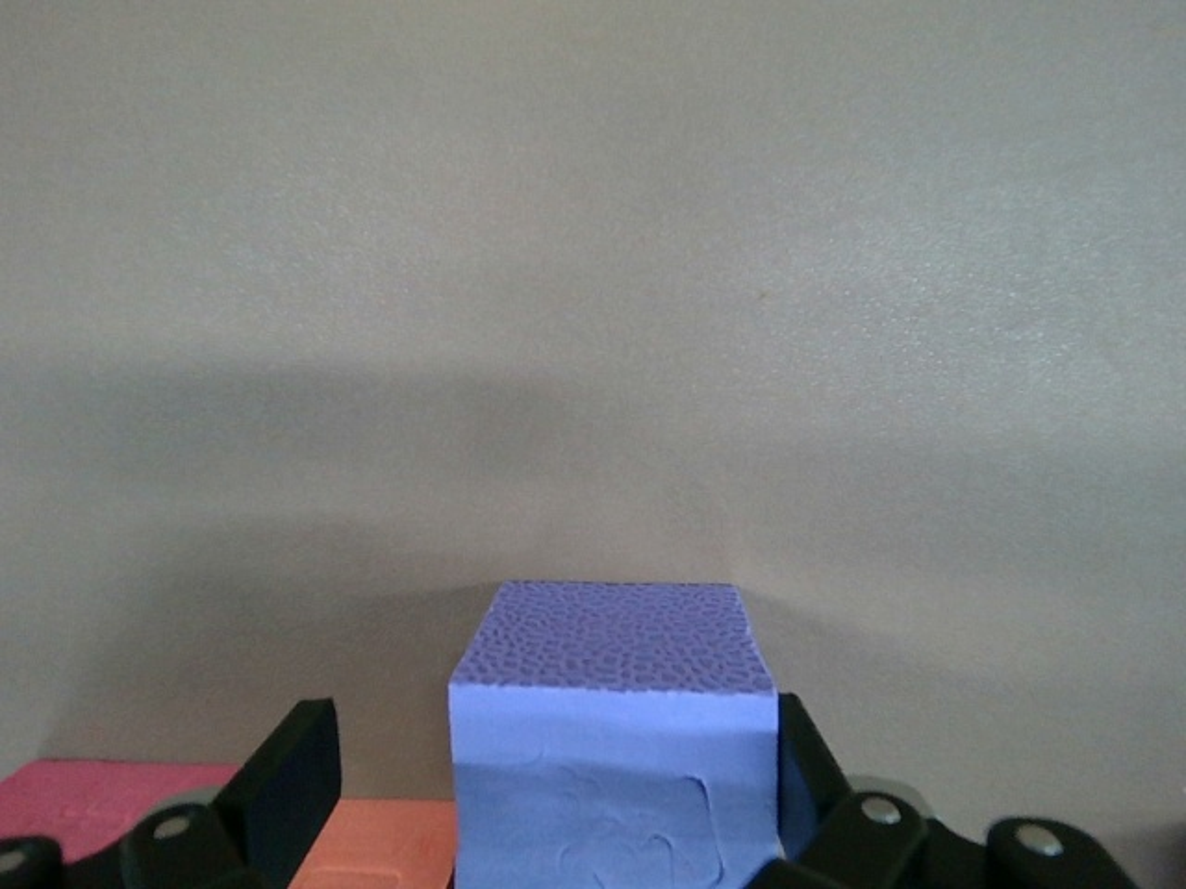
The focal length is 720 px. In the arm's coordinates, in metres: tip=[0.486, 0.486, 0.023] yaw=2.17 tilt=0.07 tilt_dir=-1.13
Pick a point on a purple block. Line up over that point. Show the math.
Purple block: pixel (614, 743)
Going straight down, the gripper lands at: (549, 708)
Error right in the image ~ 0.017 m
Error up in the image ~ 0.010 m (as if seen from straight overhead; perspective puts the point's pixel below the landing spot)
Image right, in the arm's axes = (cos(yaw), sin(yaw)) = (cos(2.17), sin(2.17)) = (-0.564, 0.826)
Image up, in the arm's axes = (-sin(yaw), cos(yaw)) = (-0.826, -0.564)
Move = error right * image right + error up * image up = 0.017 * (-0.564, 0.826) + 0.010 * (-0.826, -0.564) = (-0.018, 0.008) m
Target = tip + move = (0.486, 0.486) + (-0.018, 0.008) = (0.468, 0.494) m
Distance to move = sqrt((-0.018)**2 + 0.008**2) = 0.01970 m
Already lined up (within 0.02 m)? 0.01970 < 0.02, so yes
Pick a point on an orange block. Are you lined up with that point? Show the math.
Orange block: pixel (382, 845)
Going straight down, the gripper lands at: (549, 708)
Error right in the image ~ -0.046 m
Error up in the image ~ -0.045 m
Image right, in the arm's axes = (cos(yaw), sin(yaw)) = (cos(2.17), sin(2.17)) = (-0.564, 0.826)
Image up, in the arm's axes = (-sin(yaw), cos(yaw)) = (-0.826, -0.564)
Move = error right * image right + error up * image up = -0.046 * (-0.564, 0.826) + (-0.045) * (-0.826, -0.564) = (0.063, -0.013) m
Target = tip + move = (0.486, 0.486) + (0.063, -0.013) = (0.549, 0.473) m
Distance to move = sqrt(0.063**2 + (-0.013)**2) = 0.064 m
Lined up (within 0.02 m)? 0.064 >= 0.02, so no
